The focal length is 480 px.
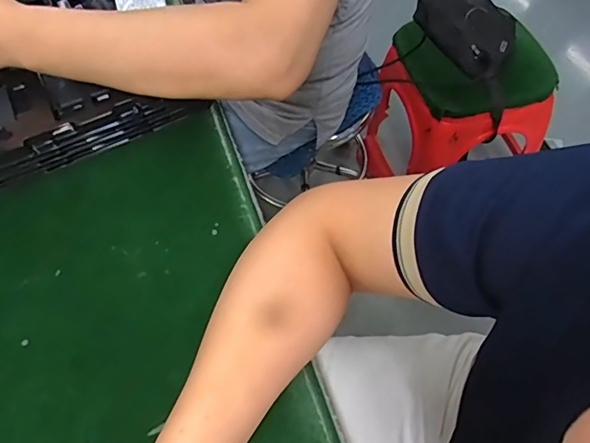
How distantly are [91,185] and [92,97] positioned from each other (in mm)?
79

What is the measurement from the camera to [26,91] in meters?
0.457

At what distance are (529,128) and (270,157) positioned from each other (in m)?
0.509

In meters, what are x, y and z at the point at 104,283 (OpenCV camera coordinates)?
(-0.146, 0.047, 0.385)

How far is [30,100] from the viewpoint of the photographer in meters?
0.450

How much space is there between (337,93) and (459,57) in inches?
11.05

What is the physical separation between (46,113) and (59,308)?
177 mm

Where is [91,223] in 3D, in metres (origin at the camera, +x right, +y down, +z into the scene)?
(-0.168, 0.001, 0.414)

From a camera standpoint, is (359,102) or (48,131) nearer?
(48,131)

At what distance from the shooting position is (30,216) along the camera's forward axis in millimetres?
420

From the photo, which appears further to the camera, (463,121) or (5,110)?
(463,121)

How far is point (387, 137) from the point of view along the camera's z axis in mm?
1301

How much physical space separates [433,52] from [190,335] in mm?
744

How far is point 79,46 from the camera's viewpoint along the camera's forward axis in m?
0.404

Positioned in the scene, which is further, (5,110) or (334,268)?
(5,110)

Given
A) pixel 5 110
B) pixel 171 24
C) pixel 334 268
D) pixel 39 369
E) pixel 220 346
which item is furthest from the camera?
pixel 5 110

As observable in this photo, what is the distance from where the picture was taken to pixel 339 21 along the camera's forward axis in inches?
25.10

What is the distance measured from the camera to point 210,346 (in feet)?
0.952

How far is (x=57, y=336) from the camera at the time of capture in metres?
0.365

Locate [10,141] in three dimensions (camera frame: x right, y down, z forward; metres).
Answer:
(-0.239, -0.069, 0.422)

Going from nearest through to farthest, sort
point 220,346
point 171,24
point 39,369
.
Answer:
point 220,346, point 39,369, point 171,24

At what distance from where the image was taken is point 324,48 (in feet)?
2.213

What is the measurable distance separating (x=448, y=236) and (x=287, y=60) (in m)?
0.233
